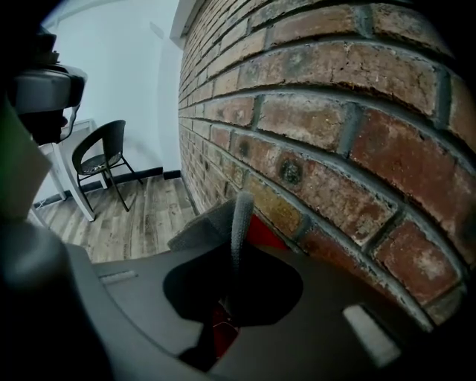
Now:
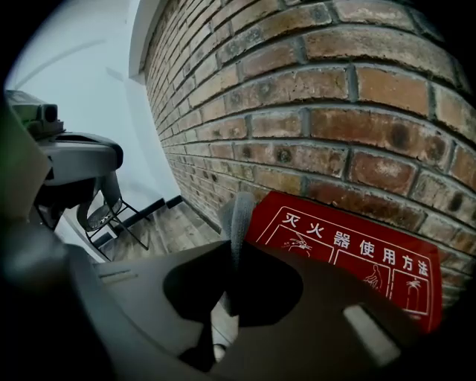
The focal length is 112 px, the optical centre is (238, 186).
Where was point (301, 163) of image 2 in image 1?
[312, 195]
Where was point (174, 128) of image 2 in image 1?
[189, 99]
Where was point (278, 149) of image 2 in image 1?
[286, 158]
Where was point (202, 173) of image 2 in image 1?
[199, 155]
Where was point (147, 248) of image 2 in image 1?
[128, 209]
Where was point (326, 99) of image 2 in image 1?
[395, 101]
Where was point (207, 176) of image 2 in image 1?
[202, 162]
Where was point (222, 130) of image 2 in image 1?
[226, 110]
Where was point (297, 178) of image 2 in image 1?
[295, 214]
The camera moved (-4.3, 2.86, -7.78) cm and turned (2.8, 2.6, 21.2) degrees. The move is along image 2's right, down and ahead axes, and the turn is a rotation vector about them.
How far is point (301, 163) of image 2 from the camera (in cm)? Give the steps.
Match in image 1: (312, 195)
Lens distortion: too large to triangulate
Estimated depth: about 18.5 cm
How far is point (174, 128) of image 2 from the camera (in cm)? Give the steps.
Match in image 1: (189, 99)
Lens distortion: too large to triangulate
Estimated depth: about 52.2 cm
